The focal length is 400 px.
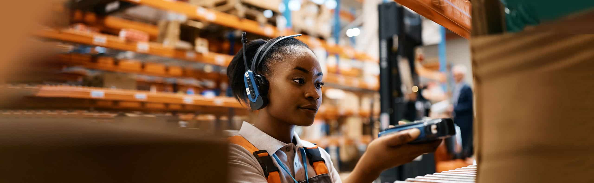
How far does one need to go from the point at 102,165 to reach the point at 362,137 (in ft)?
15.9

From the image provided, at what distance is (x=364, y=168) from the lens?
88 cm

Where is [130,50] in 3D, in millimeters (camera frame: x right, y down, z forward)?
(-1124, -276, 2674)

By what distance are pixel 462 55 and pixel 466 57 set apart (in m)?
0.24

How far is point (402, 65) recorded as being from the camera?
3.14 meters

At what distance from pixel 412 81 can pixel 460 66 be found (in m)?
2.01

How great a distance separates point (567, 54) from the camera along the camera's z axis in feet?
1.03

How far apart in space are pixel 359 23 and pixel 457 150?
3.77 metres

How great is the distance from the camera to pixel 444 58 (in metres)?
7.76

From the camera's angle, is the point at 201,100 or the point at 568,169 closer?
the point at 568,169

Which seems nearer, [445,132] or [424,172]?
[445,132]

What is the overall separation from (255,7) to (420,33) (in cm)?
147

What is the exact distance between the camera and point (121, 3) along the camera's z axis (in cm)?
315

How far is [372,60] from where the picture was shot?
5.34 meters

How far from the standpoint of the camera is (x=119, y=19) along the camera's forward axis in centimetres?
320

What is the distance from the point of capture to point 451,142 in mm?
3275

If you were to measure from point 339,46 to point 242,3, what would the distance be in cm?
161

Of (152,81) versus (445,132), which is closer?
(445,132)

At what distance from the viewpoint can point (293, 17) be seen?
4.12 m

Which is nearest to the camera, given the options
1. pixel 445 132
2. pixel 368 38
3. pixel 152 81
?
pixel 445 132

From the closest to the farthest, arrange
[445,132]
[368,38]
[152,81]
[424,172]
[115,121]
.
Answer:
[115,121] < [445,132] < [424,172] < [152,81] < [368,38]

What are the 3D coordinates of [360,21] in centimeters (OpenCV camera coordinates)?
(110, -120, 683)

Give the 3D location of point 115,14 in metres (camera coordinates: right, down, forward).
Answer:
(-1.49, -0.63, 3.25)
